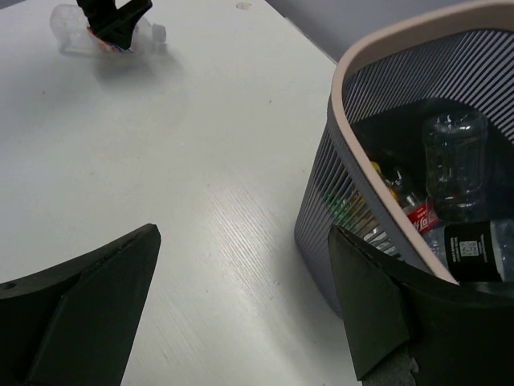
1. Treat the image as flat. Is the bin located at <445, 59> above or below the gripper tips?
above
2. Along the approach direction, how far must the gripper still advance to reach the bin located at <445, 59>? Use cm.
approx. 20.7 cm
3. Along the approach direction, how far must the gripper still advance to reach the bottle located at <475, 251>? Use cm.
approx. 7.5 cm
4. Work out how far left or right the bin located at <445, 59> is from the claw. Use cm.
right by 18.3 cm
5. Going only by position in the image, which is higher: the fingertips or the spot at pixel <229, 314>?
the fingertips
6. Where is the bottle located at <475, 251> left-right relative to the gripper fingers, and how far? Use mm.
right by 225 mm
